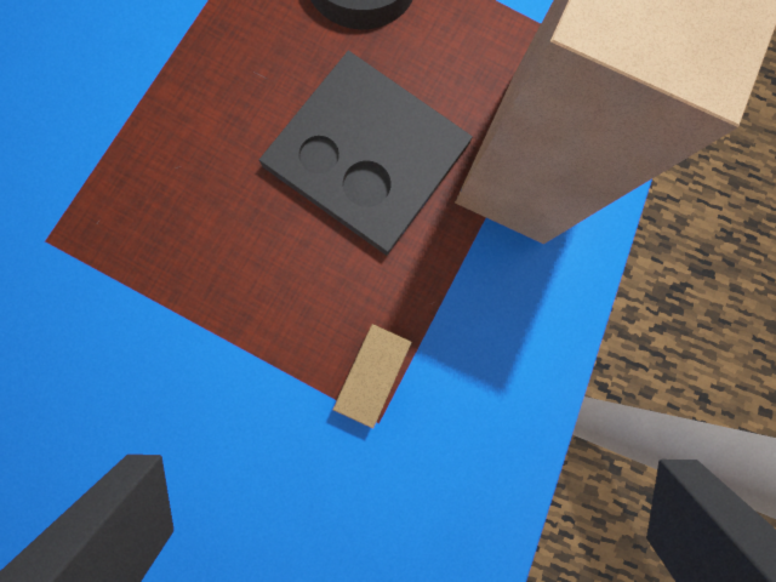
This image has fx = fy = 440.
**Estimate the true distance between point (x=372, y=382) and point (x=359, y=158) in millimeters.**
188 millimetres

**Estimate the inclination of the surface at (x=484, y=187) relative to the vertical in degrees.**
0°

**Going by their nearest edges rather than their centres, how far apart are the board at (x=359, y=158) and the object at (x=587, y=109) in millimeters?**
10 millimetres

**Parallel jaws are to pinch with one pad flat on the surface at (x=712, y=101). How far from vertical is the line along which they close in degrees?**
0°

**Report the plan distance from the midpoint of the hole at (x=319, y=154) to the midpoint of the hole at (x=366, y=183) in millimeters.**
48 millimetres

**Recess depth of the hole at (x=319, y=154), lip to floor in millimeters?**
7 millimetres

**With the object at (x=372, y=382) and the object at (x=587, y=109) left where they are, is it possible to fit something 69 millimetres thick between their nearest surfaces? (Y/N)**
Y

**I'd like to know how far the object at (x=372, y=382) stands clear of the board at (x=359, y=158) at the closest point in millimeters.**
61 millimetres

